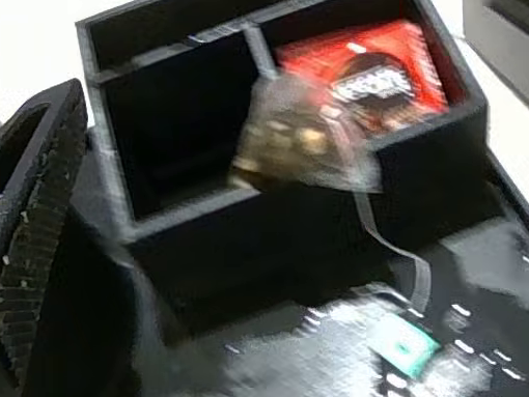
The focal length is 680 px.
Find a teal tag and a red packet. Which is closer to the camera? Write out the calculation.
Teal tag: at (404, 347), depth: about 27.4 cm
Red packet: at (376, 67), depth: about 31.7 cm
Comparison: 27.4 < 31.7
Closer to the camera: teal tag
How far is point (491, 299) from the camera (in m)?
0.281
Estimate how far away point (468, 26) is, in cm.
37.4
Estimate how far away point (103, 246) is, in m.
0.316
